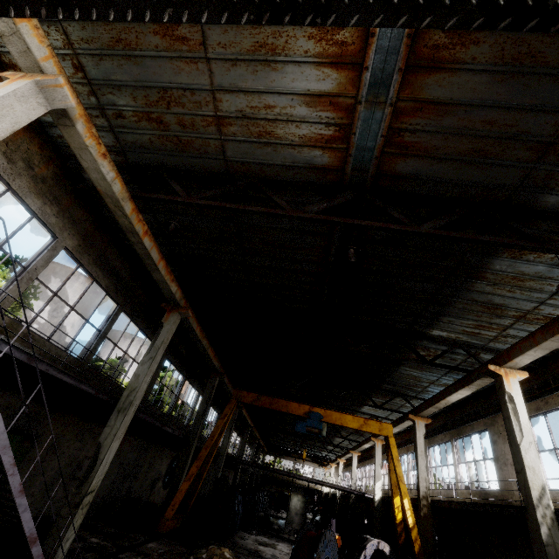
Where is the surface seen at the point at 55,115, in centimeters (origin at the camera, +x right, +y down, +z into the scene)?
(-453, -331, 566)

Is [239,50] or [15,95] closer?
[15,95]

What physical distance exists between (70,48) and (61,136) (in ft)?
8.96

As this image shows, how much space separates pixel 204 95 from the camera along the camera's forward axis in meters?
6.47

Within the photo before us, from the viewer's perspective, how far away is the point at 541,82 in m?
5.04

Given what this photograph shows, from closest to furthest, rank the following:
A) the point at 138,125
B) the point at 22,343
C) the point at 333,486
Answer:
1. the point at 138,125
2. the point at 22,343
3. the point at 333,486

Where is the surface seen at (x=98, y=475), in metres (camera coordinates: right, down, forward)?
(-5.30, 5.73, 8.17)

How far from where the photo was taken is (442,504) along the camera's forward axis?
13047 millimetres

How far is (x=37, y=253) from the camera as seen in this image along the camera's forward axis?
27.9 ft

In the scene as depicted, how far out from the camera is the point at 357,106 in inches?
237

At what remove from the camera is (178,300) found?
11.2 metres

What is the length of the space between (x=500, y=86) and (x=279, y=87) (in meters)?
4.24

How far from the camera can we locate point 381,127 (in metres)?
6.25

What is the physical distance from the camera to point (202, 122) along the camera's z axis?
275 inches

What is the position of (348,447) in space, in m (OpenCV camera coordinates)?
(10.09, 24.42, 40.59)

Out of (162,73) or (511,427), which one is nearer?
(162,73)

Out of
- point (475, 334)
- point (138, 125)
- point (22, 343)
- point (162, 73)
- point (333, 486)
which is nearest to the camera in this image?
point (162, 73)

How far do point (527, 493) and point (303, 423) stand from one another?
9.92 m

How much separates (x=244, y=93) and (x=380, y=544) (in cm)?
1640

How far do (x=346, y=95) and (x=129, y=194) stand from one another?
5.94 metres

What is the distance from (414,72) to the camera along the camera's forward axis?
211 inches

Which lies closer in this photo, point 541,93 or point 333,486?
point 541,93

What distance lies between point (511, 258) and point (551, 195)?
7.05 ft
